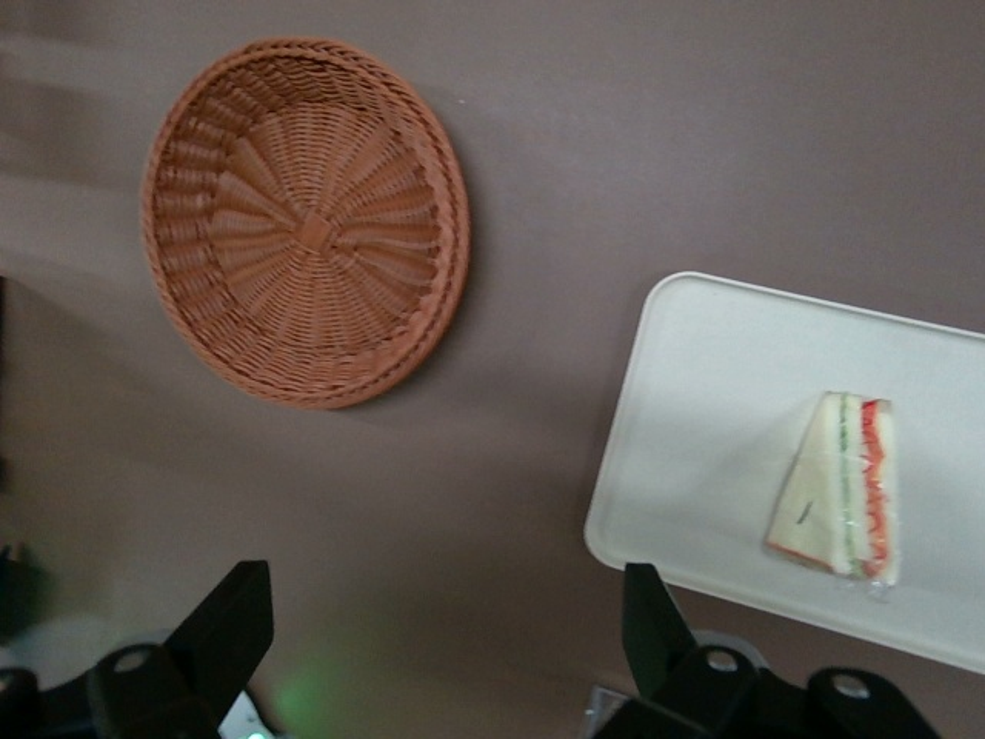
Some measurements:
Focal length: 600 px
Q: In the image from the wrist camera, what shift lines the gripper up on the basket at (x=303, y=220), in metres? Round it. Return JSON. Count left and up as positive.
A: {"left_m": 0.16, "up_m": 0.13}
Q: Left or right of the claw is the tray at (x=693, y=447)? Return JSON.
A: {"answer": "right"}
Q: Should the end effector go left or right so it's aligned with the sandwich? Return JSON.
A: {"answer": "right"}
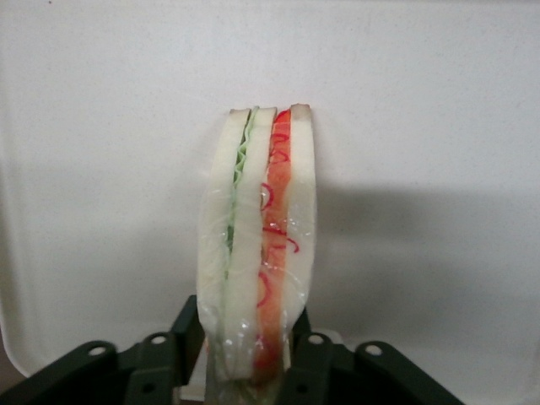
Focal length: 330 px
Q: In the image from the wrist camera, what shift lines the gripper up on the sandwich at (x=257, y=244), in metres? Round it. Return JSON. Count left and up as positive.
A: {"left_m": -0.01, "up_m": 0.04}
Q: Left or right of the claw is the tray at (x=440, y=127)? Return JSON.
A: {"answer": "right"}
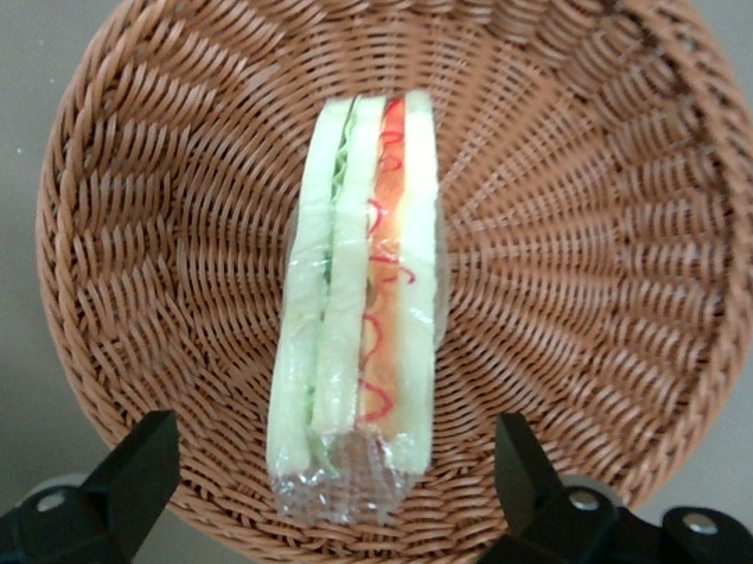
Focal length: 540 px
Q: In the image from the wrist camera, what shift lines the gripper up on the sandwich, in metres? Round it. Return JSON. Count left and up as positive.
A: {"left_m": 0.00, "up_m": 0.03}
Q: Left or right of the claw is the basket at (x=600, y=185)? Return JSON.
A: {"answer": "right"}
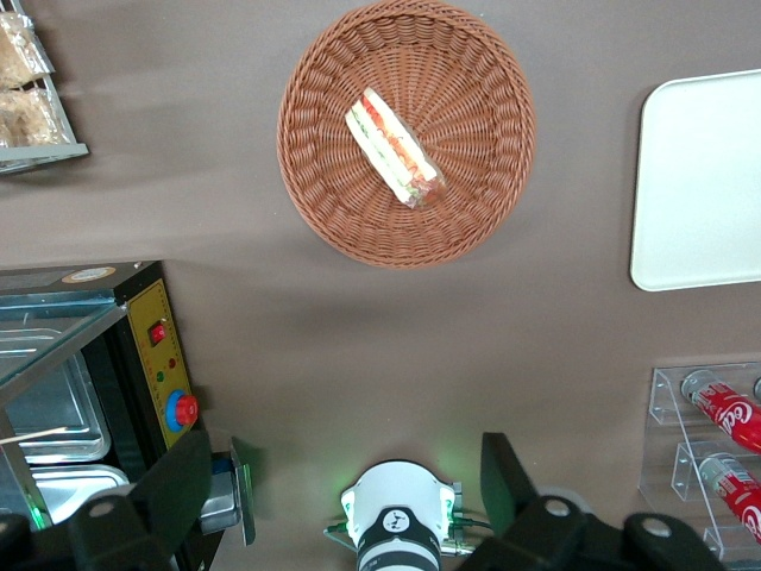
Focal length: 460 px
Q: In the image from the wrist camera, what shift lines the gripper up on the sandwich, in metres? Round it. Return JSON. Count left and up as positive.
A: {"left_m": -0.02, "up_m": 0.15}
